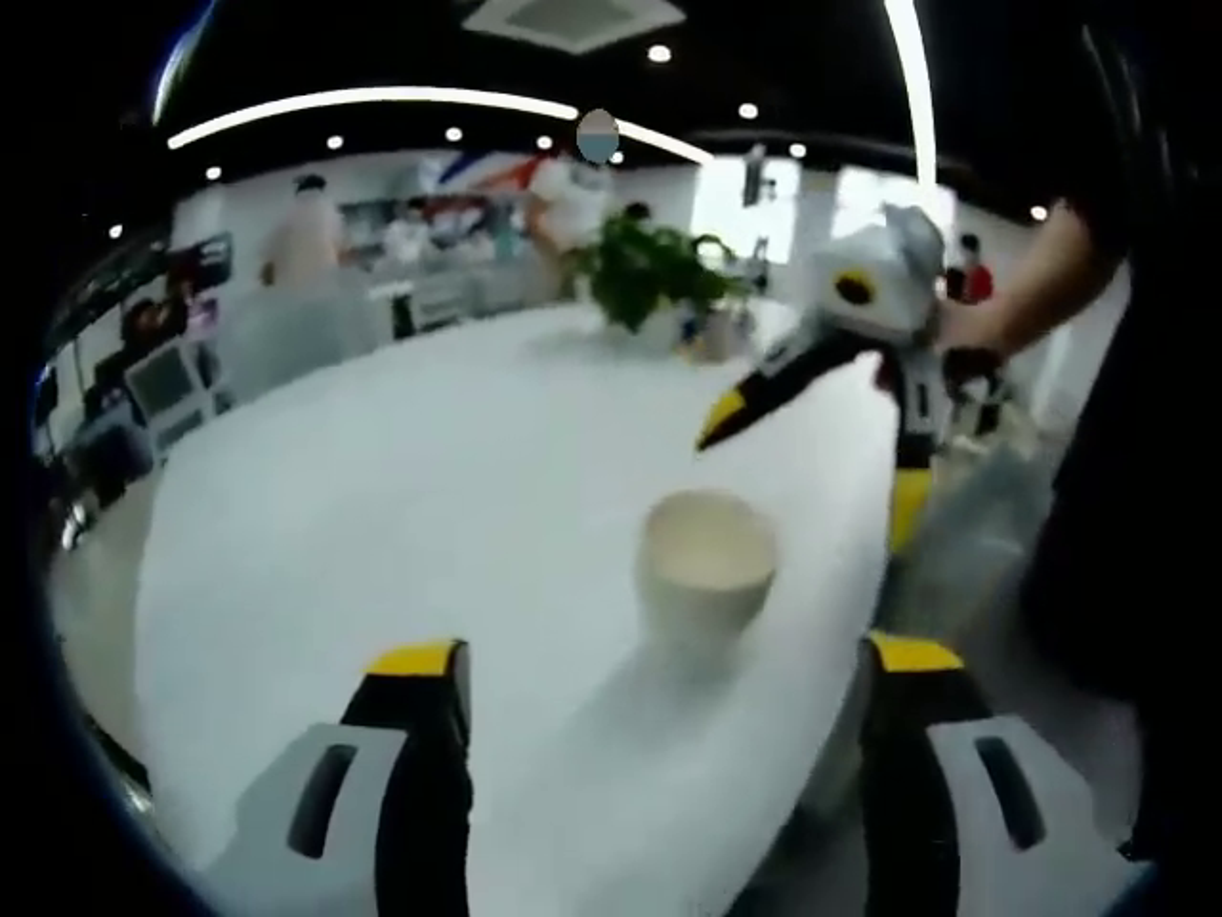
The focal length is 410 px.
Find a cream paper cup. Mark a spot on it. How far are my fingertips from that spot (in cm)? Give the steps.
Where the fingertips would meet: at (644, 627), depth ≈ 12.4 cm
Cream paper cup: at (707, 558), depth ≈ 19.6 cm
Forward = object depth - fingertip depth = 19.6 - 12.4 = 7.2 cm
Right of the fingertips ≈ 2.9 cm
Down from the fingertips ≈ -0.7 cm
Total distance = √(forward² + right² + down²) = √(7.2² + 2.9² + (-0.7)²) = 7.8 cm
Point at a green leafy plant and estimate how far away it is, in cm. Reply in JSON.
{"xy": [642, 268], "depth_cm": 69.6}
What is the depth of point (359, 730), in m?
0.05
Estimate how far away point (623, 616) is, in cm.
28.5
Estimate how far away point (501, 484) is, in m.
0.41
